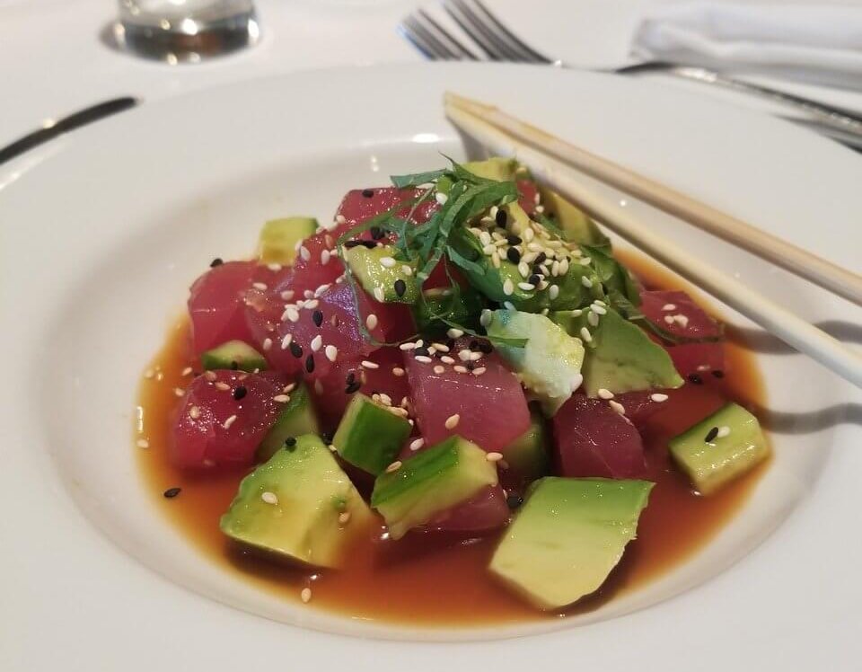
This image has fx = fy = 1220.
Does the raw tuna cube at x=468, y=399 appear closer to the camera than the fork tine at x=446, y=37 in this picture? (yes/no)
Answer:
yes
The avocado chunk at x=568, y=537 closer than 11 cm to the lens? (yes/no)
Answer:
no
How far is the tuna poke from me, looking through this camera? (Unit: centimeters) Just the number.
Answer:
24.1
